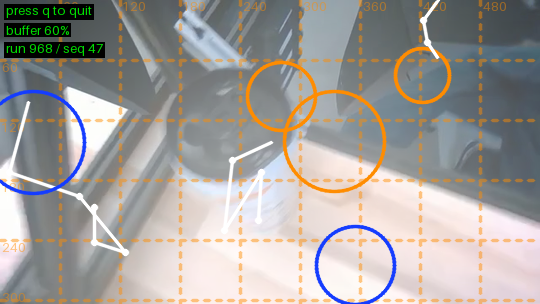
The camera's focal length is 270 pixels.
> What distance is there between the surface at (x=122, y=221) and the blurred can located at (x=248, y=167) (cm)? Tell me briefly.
Close to 18.7 centimetres.
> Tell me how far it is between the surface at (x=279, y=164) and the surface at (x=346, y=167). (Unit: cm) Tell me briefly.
Best guess: 16.3 centimetres.
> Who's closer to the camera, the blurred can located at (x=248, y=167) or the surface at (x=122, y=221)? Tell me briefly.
It's the blurred can located at (x=248, y=167).
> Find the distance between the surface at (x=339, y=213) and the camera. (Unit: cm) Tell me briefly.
Estimated at 24.9 centimetres.
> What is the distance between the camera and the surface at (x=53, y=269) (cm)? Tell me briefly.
Maybe 18.4 centimetres.
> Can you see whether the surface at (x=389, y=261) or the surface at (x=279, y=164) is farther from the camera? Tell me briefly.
My answer is the surface at (x=389, y=261).
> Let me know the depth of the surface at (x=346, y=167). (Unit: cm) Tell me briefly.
It's 26.5 centimetres away.
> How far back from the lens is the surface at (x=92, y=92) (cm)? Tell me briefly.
8.4 centimetres or so.
